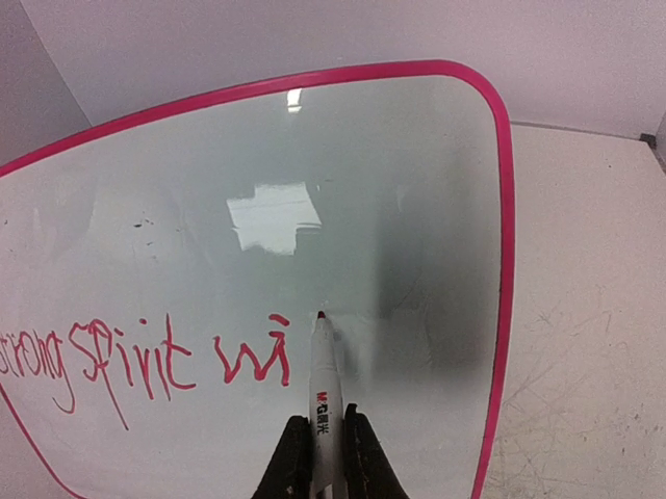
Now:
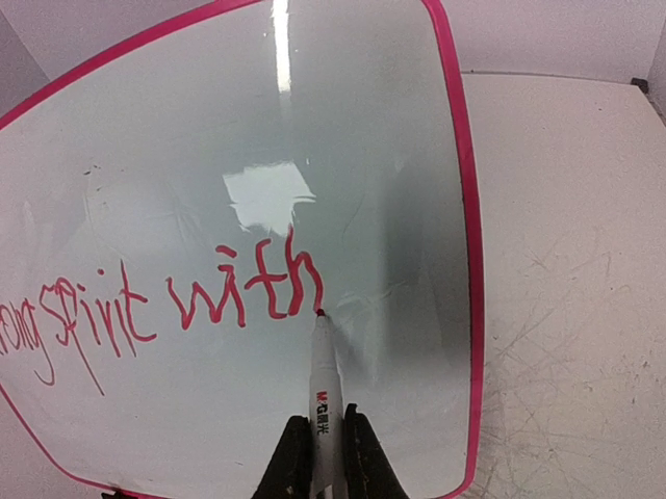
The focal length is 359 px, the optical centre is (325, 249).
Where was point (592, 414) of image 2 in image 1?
[584, 461]
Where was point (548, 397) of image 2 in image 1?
[545, 445]
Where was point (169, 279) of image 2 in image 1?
[216, 337]
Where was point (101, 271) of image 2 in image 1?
[143, 321]
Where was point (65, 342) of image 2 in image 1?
[92, 378]
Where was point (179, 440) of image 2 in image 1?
[203, 476]
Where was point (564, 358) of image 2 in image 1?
[562, 409]
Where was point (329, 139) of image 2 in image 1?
[389, 228]
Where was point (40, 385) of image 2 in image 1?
[56, 410]
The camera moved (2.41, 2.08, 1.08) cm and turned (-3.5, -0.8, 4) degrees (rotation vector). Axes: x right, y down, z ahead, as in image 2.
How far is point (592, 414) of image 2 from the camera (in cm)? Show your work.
Same point in image 1: (584, 461)
Lens distortion: too large to triangulate
Estimated depth ~ 20.0 cm
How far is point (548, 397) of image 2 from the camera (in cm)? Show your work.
Same point in image 1: (545, 445)
Lens distortion: too large to triangulate
Estimated depth ~ 21.8 cm
